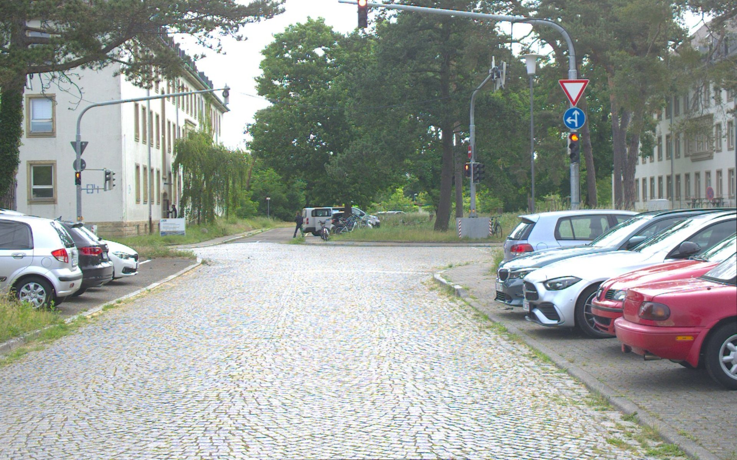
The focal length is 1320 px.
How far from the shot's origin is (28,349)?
15330mm

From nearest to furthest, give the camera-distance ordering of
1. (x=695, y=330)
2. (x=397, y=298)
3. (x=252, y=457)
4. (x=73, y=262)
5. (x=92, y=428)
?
(x=252, y=457) < (x=92, y=428) < (x=695, y=330) < (x=73, y=262) < (x=397, y=298)

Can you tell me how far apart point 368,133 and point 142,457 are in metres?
66.9

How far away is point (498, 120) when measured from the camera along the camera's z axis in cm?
6038

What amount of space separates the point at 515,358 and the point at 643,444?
501cm

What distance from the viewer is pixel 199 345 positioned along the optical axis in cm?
1473

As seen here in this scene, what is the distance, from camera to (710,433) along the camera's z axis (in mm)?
9275

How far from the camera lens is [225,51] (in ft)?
131

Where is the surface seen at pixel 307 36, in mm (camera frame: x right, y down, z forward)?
(-3478, -11195, 78370)

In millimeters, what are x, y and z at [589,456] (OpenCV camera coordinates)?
(1436, 1475, 8448)

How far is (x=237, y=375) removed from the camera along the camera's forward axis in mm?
11997

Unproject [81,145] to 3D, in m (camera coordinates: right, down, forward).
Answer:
(-14.84, -4.14, 68.65)

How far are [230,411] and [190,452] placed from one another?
1.54 m

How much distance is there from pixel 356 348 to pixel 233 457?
6.34m

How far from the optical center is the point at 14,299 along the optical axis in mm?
17451

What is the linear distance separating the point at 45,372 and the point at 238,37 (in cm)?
2964

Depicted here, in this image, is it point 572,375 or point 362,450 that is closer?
point 362,450

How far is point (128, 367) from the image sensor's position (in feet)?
42.1

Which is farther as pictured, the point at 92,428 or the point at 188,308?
the point at 188,308

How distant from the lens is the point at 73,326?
17.8m

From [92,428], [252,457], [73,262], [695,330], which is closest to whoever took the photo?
[252,457]

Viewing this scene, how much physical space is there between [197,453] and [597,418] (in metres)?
3.42

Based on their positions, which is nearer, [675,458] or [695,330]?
[675,458]
